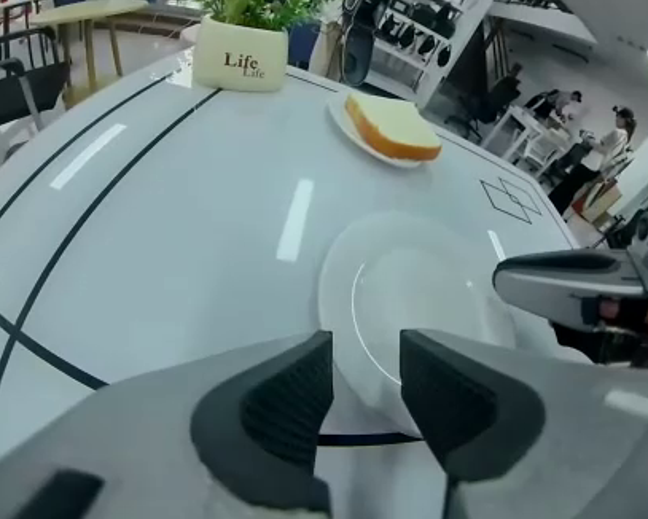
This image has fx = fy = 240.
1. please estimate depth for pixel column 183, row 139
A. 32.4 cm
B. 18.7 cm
B
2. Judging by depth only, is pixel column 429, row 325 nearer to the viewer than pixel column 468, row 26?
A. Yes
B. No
A
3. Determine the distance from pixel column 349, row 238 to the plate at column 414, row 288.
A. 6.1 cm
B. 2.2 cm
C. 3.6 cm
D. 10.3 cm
A
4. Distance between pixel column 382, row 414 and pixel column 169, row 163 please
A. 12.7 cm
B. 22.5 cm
B
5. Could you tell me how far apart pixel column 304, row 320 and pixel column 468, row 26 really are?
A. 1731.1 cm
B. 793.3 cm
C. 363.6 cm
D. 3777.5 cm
C
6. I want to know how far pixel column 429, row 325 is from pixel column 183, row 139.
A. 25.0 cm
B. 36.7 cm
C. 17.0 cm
A
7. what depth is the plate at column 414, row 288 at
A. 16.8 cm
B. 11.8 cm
A
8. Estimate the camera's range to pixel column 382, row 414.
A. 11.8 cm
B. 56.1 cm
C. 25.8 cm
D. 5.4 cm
A
